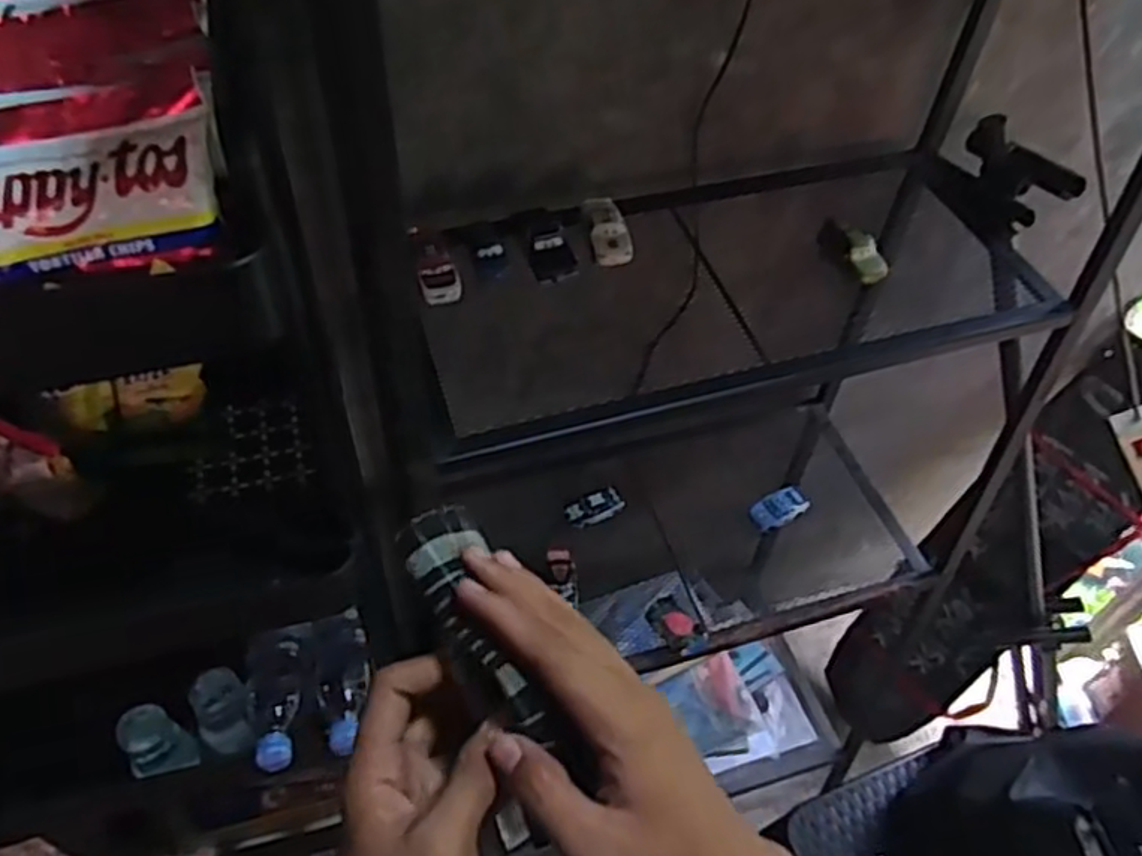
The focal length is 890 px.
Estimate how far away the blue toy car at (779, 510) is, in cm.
105.0
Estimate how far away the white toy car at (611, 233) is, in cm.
77.4
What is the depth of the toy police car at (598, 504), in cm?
104.5
